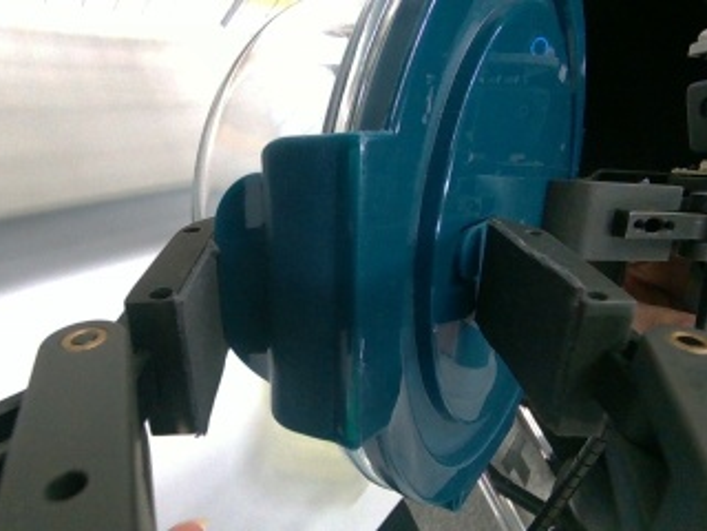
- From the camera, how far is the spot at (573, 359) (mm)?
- 84 millimetres
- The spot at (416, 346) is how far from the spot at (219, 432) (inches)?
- 9.6 inches
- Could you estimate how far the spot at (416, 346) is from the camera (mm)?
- 108 millimetres
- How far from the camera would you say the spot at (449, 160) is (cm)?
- 9.9 centimetres
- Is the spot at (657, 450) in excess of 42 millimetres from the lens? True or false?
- True
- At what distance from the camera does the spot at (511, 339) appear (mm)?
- 102 millimetres
